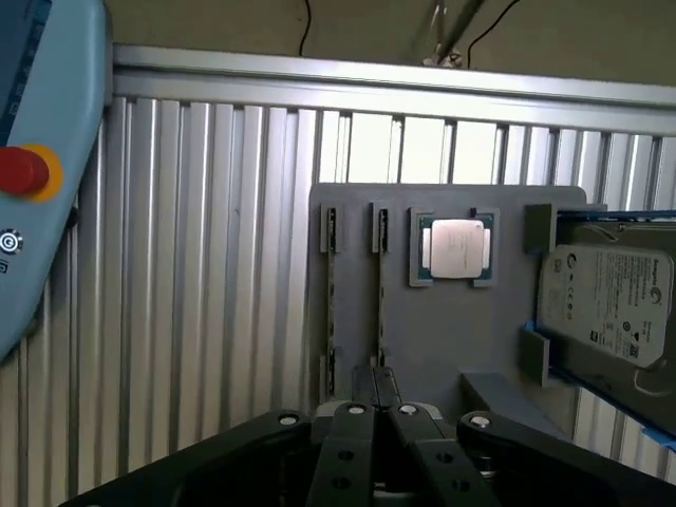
| larger camera distance the spot at [80, 198] or the spot at [336, 438] | the spot at [80, 198] |
| the ram near [380, 301] distance from viewpoint | 0.307 m |
| line length the ram near [380, 301] to the spot at [67, 473] | 0.289 m |
| Distance (the spot at [654, 181], the spot at [80, 198]) | 0.441 m |
